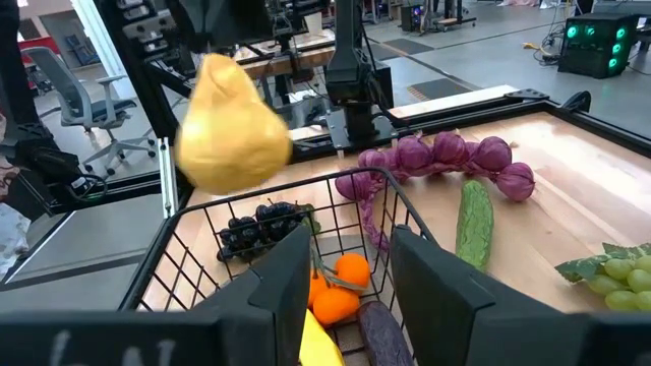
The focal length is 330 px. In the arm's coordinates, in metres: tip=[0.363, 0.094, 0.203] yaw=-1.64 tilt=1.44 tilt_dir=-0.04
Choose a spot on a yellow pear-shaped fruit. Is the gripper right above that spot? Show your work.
Yellow pear-shaped fruit: at (229, 126)
Going straight down, the gripper lands: below the picture
Offset right in the picture ≈ -0.062 m
Offset up in the picture ≈ 0.093 m
Picture right, in the arm's axes = (cos(yaw), sin(yaw)) = (cos(-1.64), sin(-1.64)) = (-0.069, -0.998)
Picture up, in the arm's axes = (-sin(yaw), cos(yaw)) = (0.998, -0.069)
Move = offset right · picture right + offset up · picture up = -0.062 · (-0.069, -0.998) + 0.093 · (0.998, -0.069) = (0.097, 0.055) m
New position = tip + move = (0.363, 0.094) + (0.097, 0.055) = (0.460, 0.149) m
Length of the move = √(0.097² + 0.055²) = 0.112 m
Lined up (within 0.02 m)? 0.112 ≥ 0.02, so no
